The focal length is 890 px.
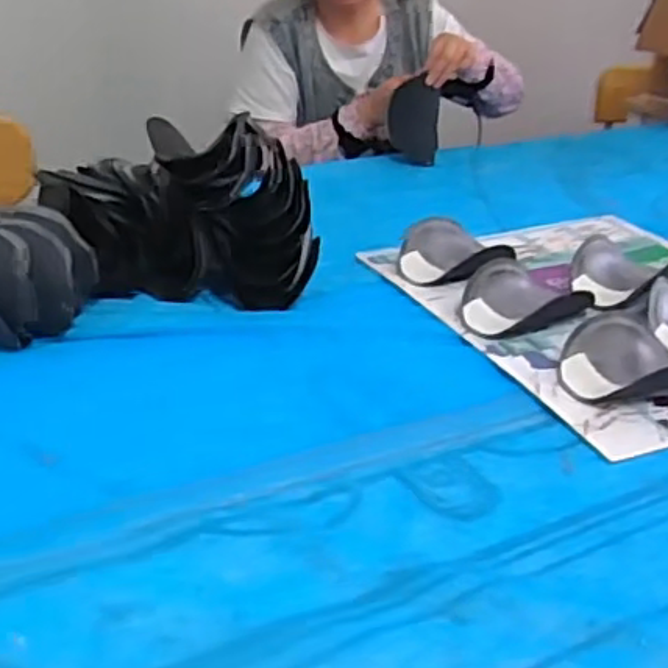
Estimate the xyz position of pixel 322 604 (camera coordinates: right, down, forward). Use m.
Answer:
(-0.008, 0.172, 0.568)

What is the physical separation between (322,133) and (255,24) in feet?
0.887

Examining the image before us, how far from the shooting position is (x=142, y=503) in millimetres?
665

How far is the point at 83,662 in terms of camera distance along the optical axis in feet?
1.742

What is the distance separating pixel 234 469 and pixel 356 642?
203mm

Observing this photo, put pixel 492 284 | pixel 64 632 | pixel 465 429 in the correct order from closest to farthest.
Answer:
pixel 64 632
pixel 465 429
pixel 492 284

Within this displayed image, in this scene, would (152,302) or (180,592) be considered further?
(152,302)

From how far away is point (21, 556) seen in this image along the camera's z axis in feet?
1.986

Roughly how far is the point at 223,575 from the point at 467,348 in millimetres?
395

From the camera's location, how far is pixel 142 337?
89.9 cm

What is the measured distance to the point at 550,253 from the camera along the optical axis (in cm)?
113.6

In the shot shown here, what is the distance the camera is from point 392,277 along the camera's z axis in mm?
1064

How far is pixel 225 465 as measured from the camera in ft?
2.325

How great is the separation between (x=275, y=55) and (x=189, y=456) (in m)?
1.113

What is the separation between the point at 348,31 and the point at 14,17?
1285 mm

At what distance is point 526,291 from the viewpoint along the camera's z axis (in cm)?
98.1

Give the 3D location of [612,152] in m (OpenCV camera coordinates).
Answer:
(0.505, -0.330, 1.608)

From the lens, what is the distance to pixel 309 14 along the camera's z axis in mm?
1649

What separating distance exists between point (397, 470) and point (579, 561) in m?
0.156

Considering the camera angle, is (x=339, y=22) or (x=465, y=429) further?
(x=339, y=22)

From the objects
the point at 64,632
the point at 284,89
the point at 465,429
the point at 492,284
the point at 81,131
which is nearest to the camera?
the point at 64,632

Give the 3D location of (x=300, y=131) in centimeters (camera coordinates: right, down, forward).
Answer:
(-6.0, -36.4, 158.7)

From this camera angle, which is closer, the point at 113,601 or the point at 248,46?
the point at 113,601
